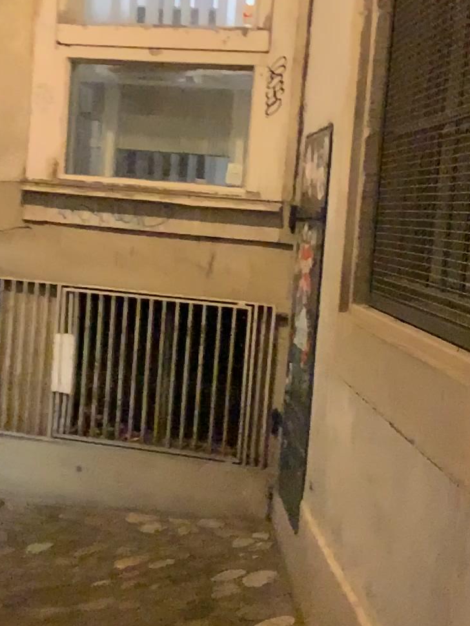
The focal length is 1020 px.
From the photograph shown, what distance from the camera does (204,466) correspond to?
12.7 ft

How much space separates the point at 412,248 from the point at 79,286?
1.97 meters

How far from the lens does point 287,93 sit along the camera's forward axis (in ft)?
11.5

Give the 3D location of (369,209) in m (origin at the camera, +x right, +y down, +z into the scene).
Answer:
(0.33, -0.25, 2.50)

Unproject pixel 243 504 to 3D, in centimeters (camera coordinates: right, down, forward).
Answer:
(3, 70, 377)

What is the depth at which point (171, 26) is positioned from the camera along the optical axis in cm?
415

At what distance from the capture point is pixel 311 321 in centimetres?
315

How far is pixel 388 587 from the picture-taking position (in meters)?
1.96

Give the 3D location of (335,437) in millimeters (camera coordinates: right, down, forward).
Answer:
(255, 314, 2586)

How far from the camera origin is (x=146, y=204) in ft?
12.5

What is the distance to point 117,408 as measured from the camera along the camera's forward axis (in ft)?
13.0

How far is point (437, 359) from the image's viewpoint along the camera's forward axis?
5.63ft

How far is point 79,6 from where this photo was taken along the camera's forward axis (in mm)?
3963
